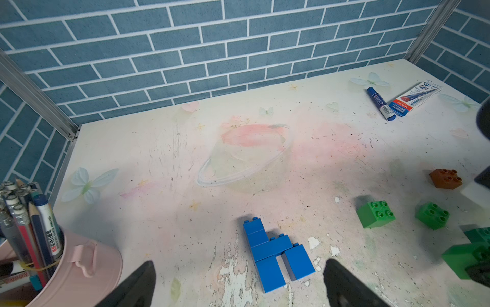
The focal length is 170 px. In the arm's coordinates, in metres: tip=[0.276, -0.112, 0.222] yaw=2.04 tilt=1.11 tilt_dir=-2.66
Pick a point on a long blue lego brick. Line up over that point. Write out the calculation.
Long blue lego brick: at (273, 282)
Going straight down, the gripper lands at: (241, 287)
Error right in the image ~ 0.046 m
Error up in the image ~ 0.005 m
Image right, in the arm's axes = (cos(yaw), sin(yaw)) = (cos(2.04), sin(2.04)) = (-0.452, 0.892)
Image up, in the arm's axes = (-sin(yaw), cos(yaw)) = (-0.892, -0.452)
Move = error right * image right + error up * image up = 0.046 * (-0.452, 0.892) + 0.005 * (-0.892, -0.452) = (-0.025, 0.039) m
Target = tip + move = (0.276, -0.112) + (-0.025, 0.039) = (0.251, -0.073) m
Distance to move = sqrt((-0.025)**2 + 0.039**2) = 0.046 m
Lined up to begin with (within 0.02 m)? 0.046 >= 0.02, so no
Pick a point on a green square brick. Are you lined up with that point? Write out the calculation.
Green square brick: at (375, 213)
Going straight down, the gripper lands at: (241, 287)
Error right in the image ~ 0.224 m
Error up in the image ~ 0.092 m
Image right, in the arm's axes = (cos(yaw), sin(yaw)) = (cos(2.04), sin(2.04)) = (-0.452, 0.892)
Image up, in the arm's axes = (-sin(yaw), cos(yaw)) = (-0.892, -0.452)
Move = error right * image right + error up * image up = 0.224 * (-0.452, 0.892) + 0.092 * (-0.892, -0.452) = (-0.183, 0.158) m
Target = tip + move = (0.276, -0.112) + (-0.183, 0.158) = (0.093, 0.046) m
Distance to move = sqrt((-0.183)**2 + 0.158**2) = 0.242 m
Lined up (within 0.02 m)? 0.242 >= 0.02, so no
